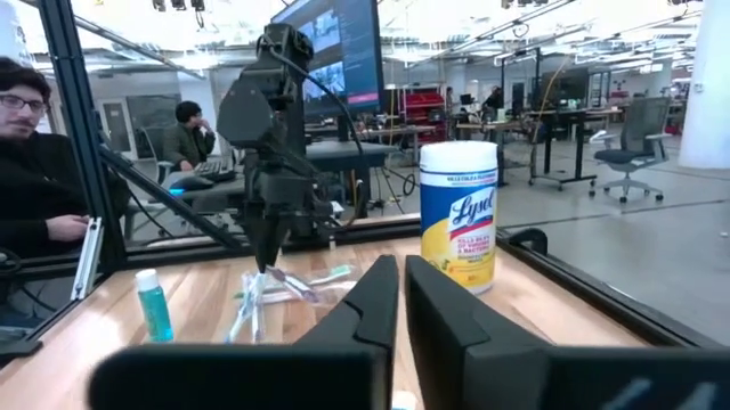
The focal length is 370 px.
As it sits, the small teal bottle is 9.0 centimeters tall.
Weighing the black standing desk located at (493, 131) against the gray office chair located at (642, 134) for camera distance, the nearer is the gray office chair.
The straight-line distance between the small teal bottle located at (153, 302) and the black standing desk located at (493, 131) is 569.4 centimeters.
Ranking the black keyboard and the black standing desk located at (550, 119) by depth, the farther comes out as the black standing desk.
